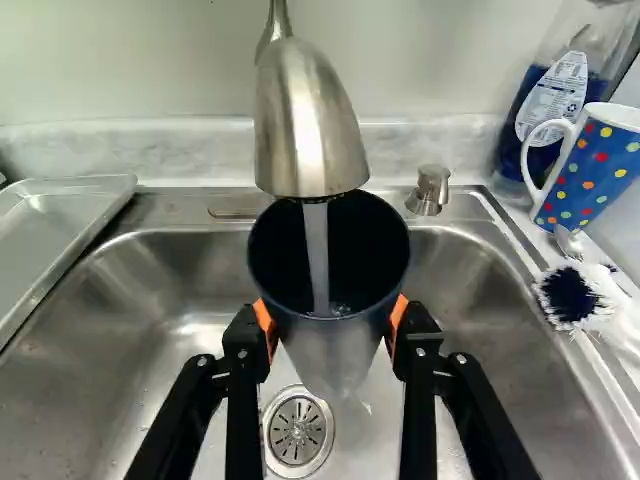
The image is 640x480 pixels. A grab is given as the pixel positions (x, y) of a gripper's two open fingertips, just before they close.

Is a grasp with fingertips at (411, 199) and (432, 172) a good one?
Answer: Yes

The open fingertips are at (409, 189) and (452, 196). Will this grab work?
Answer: Yes

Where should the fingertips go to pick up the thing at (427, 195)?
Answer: [[406, 183], [451, 194]]

